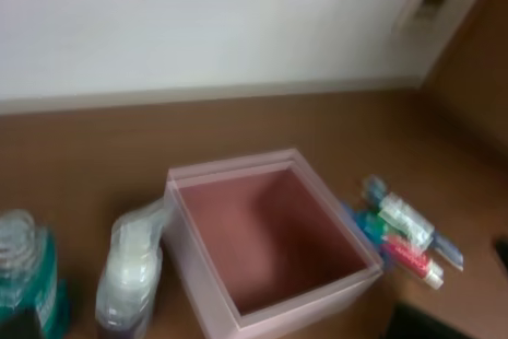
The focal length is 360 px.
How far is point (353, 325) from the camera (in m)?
0.44
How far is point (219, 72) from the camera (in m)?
0.71
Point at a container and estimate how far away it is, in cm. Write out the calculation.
Position in the image: (278, 261)
Edge pixels: (178, 273), (340, 203)
Size in pixels = √((340 − 178)² + (273 − 203)²) = 176 px
Real size ≈ 22.1 cm
Distance = focal length × real size ÷ size in pixels = 360 × 22.1 ÷ 176 = 45.2 cm
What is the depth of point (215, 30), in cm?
63.0
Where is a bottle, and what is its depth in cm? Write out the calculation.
Position in the image: (127, 287)
Edge pixels: (104, 271), (158, 281)
Size in pixels = √((158 − 104)² + (281 − 271)²) = 55 px
Real size ≈ 4.3 cm
Distance = focal length × real size ÷ size in pixels = 360 × 4.3 ÷ 55 = 28.1 cm
